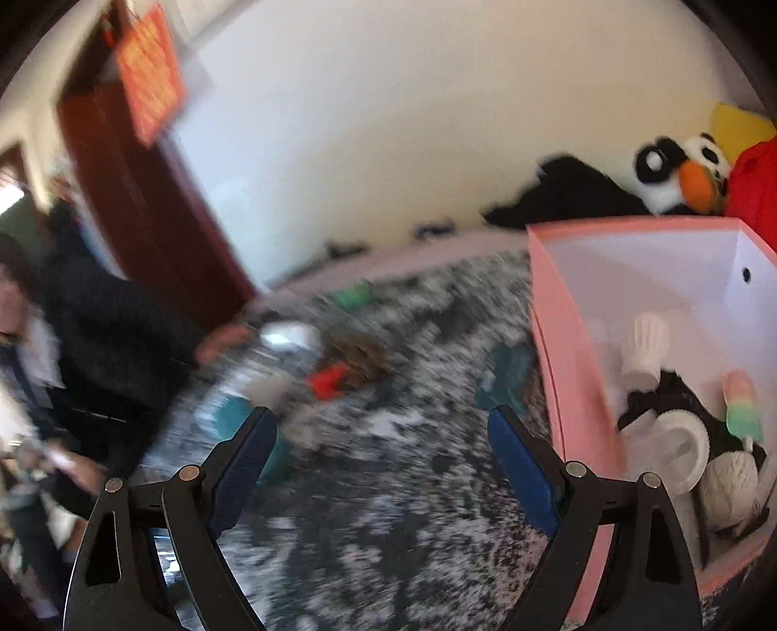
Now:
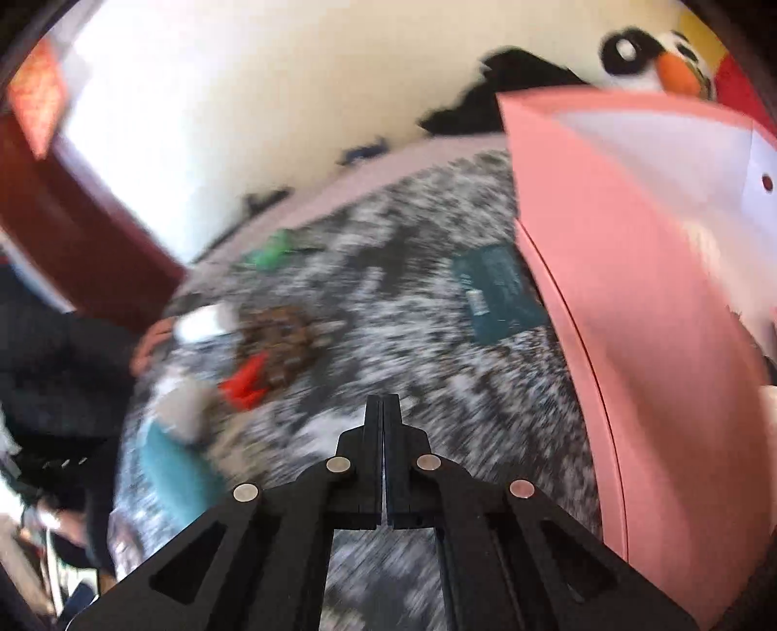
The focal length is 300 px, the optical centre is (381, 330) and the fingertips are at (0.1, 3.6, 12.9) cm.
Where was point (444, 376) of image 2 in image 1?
[470, 399]
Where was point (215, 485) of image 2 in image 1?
[285, 449]
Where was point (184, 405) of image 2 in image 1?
[269, 388]
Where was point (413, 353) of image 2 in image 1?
[451, 382]
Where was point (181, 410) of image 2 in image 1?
[265, 392]
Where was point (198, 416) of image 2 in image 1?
[281, 399]
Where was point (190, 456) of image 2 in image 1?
[272, 426]
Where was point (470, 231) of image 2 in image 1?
[504, 309]
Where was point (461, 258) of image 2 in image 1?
[494, 327]
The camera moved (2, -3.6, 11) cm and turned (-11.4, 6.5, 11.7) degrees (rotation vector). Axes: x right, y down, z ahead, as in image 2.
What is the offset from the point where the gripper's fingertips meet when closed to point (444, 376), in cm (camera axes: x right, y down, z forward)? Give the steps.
Same point in image 1: (470, 399)
Lens distortion: small
Corrected for the turn = (470, 399) rotated by (11.4, -6.5, -11.7) degrees = (438, 322)
Shift in y = 322 - 376 = -54 px
Pixels from centre = 322 - 330 = -8 px
Depth = (focal length * move down - pixels from centre * move ahead) / shift = (300 * (-3.6) - (-8) * 11) / (-54) = (-1080 - (-88)) / (-54) = -992 / (-54) = 18.4 cm
Right of the camera: about 3.9 cm
Down from the camera: about 3.0 cm
From the fingertips = (right, down, depth) - fingertips = (3.9, 3.0, 18.4) - (0.1, 3.6, 12.9) = (3.8, -0.6, 5.5) cm
Would closing now pinch that exact spot? no
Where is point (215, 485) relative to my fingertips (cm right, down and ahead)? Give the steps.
Same point in image 1: (285, 449)
Lens distortion: too large to triangulate
Depth by eye: about 20.0 cm
Right of the camera: about -14.1 cm
Down from the camera: about 13.2 cm
From the fingertips = (right, down, depth) - fingertips = (-14.1, 13.2, 20.0) - (0.1, 3.6, 12.9) = (-14.2, 9.6, 7.1) cm
Would closing now pinch that exact spot? no
